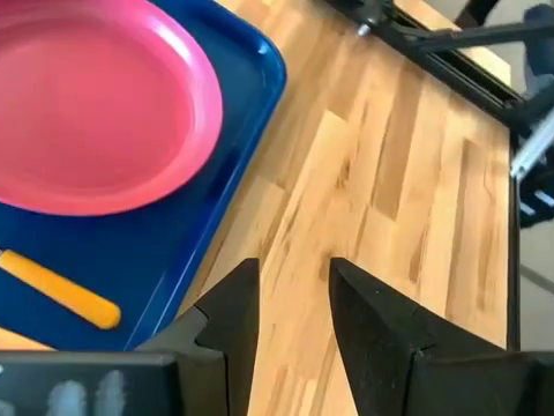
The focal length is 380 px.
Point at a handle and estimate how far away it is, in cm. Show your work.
Location: (79, 299)
Edge pixels: (2, 253), (117, 322)
Size in pixels = sqrt((117 - 2)^2 + (322 - 253)^2) = 134 px
True size: about 9.8 cm
Distance = focal length * true size / size in pixels = 380 * 9.8 / 134 = 27.8 cm
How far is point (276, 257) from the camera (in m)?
0.38
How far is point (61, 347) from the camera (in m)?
0.28
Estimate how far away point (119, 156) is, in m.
0.34
